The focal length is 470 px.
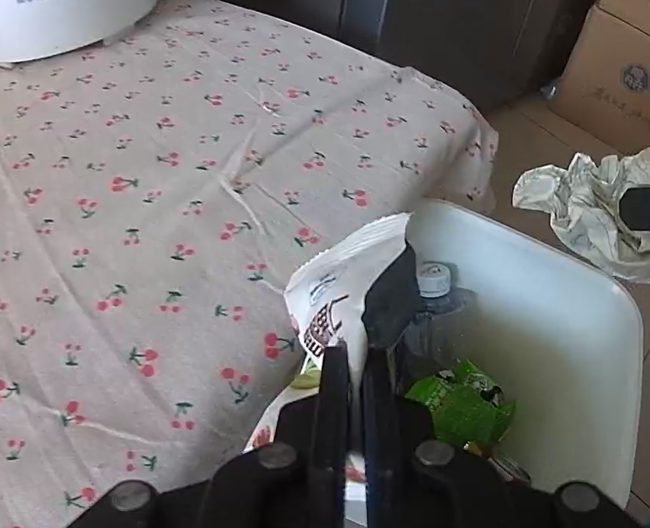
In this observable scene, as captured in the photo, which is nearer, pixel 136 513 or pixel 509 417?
pixel 136 513

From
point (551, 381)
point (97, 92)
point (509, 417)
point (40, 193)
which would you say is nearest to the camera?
point (40, 193)

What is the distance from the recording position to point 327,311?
13.3cm

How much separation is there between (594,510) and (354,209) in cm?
22.5

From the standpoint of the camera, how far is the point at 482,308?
40.4cm

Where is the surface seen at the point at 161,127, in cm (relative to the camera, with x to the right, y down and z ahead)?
(-11.7, -9.6, 31.0)

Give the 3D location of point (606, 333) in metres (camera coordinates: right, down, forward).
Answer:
(0.230, 0.060, 0.333)

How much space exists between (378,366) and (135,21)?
45.7 centimetres

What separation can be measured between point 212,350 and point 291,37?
0.319 m

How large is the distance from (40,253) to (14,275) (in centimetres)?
2.1

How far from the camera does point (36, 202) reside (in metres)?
0.257

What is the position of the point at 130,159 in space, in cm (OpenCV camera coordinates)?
(-12.9, -6.7, 28.6)

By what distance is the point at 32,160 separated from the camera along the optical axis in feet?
0.917

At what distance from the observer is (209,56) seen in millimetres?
375

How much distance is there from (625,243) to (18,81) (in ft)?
1.548

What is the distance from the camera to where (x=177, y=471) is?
180 millimetres

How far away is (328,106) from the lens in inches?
12.91

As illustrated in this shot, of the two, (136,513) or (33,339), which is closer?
(136,513)

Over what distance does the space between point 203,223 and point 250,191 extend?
3.7 cm

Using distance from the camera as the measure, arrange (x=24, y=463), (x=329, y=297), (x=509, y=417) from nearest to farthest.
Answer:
(x=329, y=297)
(x=24, y=463)
(x=509, y=417)

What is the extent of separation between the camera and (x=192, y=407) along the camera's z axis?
0.193m

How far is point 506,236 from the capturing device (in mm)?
348
